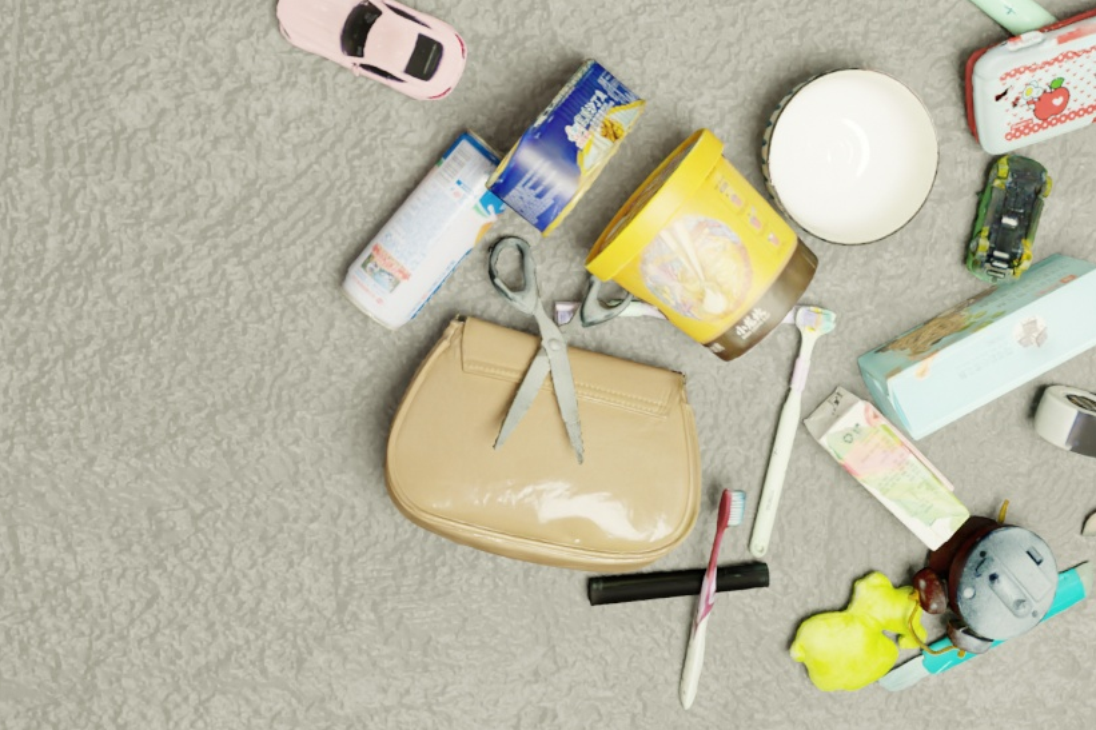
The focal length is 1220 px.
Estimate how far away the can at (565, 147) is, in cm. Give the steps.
Edges: (619, 80), (513, 211)
Actual size across the line of sight ≈ 10.5 cm
Size in the image = sqrt((619 - 513)^2 + (211 - 80)^2) = 169 px
Distance from the camera = focal length * actual size / size in the image = 1220 * 10.5 / 169 = 75.8 cm
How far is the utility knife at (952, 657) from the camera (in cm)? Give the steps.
Edges: (884, 688), (1094, 573)
Actual size across the line of sight ≈ 18.1 cm
Size in the image = sqrt((1094 - 884)^2 + (688 - 573)^2) = 239 px
Distance from the camera = focal length * actual size / size in the image = 1220 * 18.1 / 239 = 92.4 cm
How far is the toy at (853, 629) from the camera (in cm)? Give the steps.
Edges: (807, 675), (917, 592)
Actual size across the line of sight ≈ 10.2 cm
Size in the image = sqrt((917 - 807)^2 + (675 - 592)^2) = 138 px
Distance from the camera = focal length * actual size / size in the image = 1220 * 10.2 / 138 = 90.2 cm
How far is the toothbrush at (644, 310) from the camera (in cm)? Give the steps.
Edges: (552, 312), (831, 312)
Actual size across the line of sight ≈ 19.4 cm
Size in the image = 831 - 552 = 279 px
Distance from the camera = focal length * actual size / size in the image = 1220 * 19.4 / 279 = 84.8 cm
